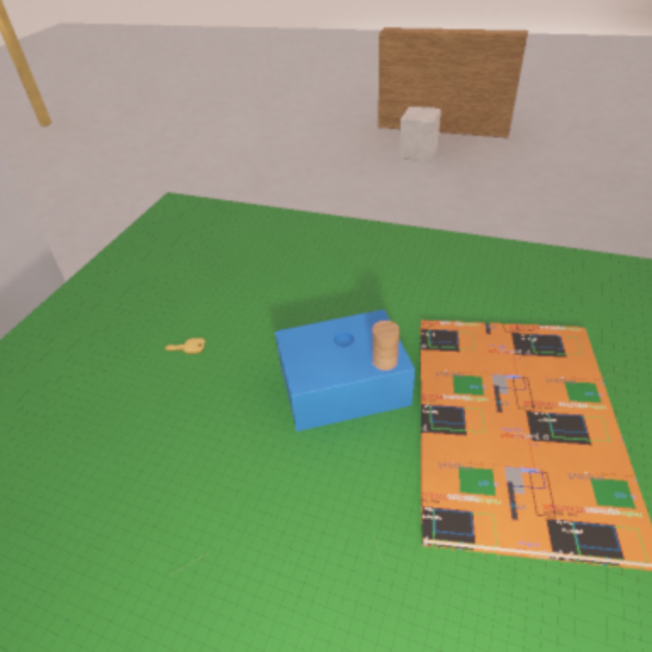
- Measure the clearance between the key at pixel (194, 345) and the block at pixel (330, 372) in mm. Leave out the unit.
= 80
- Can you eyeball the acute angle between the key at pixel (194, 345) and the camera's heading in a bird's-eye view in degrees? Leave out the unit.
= 90
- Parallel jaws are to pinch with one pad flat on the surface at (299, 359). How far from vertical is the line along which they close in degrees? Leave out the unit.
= 0
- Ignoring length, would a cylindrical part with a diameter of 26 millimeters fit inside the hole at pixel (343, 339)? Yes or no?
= no
